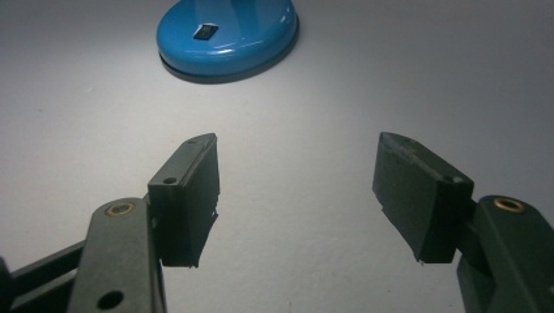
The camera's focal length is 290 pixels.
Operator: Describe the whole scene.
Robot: Two dark grey gripper jaws reach in from the lower left and lower right, with nothing between them. Beneath them is a plain, pale grey surface that looks darker towards the corners. At the top, partly cut off by the edge of the picture, is a shiny blue rounded base with a small black part on it.
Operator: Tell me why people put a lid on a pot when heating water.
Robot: A lid keeps heat and steam in, so the water boils sooner.
Operator: Depth of the small black switch at (x=207, y=31) from the viewer in cm? Format: JSON
Robot: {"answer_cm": 25.6}
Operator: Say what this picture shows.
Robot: An open dark gripper is held over a pale grey surface, with a rounded, glossy blue object at the top of the view.
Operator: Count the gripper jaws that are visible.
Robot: There are two gripper jaws.
Operator: Please report the distance between the lens and the spot at (x=365, y=111). [cm] Format: JSON
Robot: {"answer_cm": 21.4}
